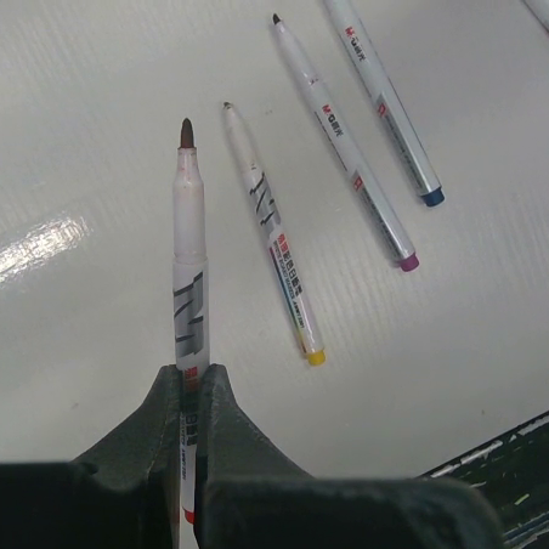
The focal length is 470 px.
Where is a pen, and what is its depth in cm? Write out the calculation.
Position in the image: (269, 219)
Opposite edges: (228, 103), (318, 364)
Apparent size = sqrt((318 - 228)^2 + (364 - 103)^2) = 276 px
Real size: about 12.9 cm
Distance = focal length * real size / apparent size = 470 * 12.9 / 276 = 22.0 cm
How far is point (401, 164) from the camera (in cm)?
22.4
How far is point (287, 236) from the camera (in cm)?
22.4
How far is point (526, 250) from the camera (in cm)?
24.3
